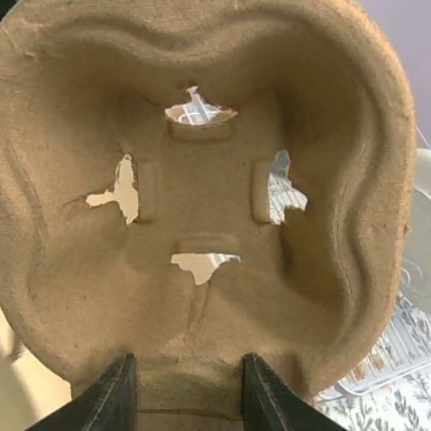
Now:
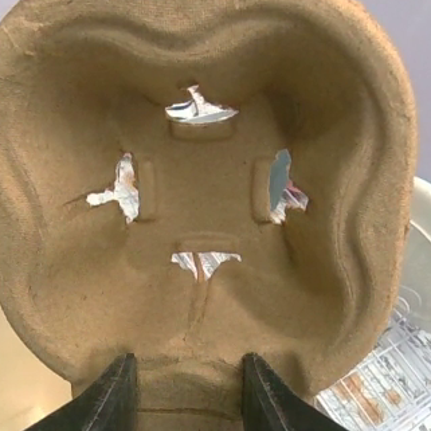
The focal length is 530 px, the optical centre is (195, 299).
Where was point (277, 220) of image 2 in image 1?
moved
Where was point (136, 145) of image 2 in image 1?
moved
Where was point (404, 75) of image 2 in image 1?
moved
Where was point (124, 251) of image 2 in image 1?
moved
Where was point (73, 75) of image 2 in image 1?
moved
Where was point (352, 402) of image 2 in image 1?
hidden
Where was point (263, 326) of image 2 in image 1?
moved
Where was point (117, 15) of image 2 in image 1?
moved
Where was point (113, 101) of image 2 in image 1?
moved
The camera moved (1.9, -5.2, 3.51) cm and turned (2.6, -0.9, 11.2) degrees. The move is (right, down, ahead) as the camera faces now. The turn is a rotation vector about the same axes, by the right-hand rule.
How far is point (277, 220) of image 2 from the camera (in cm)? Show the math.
In image 1: it moved, so can't triangulate
Estimated depth ≈ 16.6 cm
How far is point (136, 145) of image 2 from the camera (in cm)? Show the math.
In image 1: it moved, so can't triangulate
Estimated depth ≈ 15.8 cm
